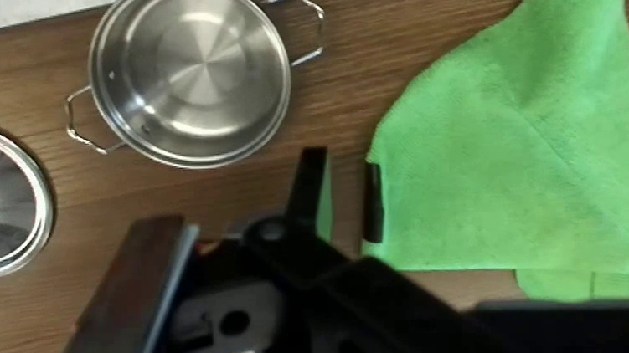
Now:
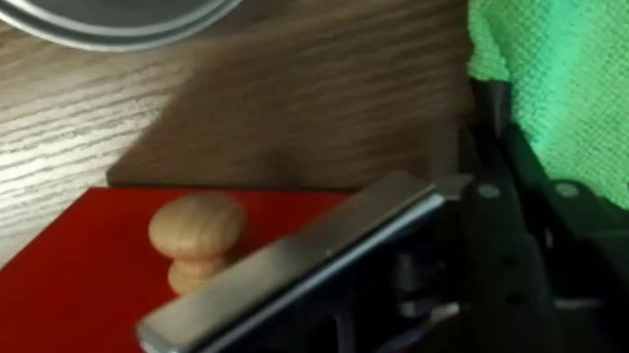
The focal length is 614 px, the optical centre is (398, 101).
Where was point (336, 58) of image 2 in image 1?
[294, 173]
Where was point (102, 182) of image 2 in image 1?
hidden
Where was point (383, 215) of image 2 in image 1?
on the gripper
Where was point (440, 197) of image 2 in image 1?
on the gripper
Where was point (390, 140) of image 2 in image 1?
hidden
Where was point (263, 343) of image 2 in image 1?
on the gripper
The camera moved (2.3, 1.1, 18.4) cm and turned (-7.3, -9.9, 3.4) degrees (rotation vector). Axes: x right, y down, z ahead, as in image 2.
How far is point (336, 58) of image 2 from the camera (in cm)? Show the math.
Same point in image 1: (294, 173)
Lens distortion: small
Corrected for the turn = (294, 173) rotated by (7.3, 9.9, -3.4) degrees = (404, 97)
Shift in x = 404 - 336 = 68 px
Pixels from centre = 404 - 398 = 6 px
Depth = (focal length × move right - pixels from centre × move ahead) / shift = (614 × 2.3 - 6 × 18.4) / 68 = (1412.2 - 110.4) / 68 = 1301.8 / 68 = 19.1 cm
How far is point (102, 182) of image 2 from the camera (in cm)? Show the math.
Same point in image 1: hidden, so can't triangulate
Depth ≈ 21.9 cm
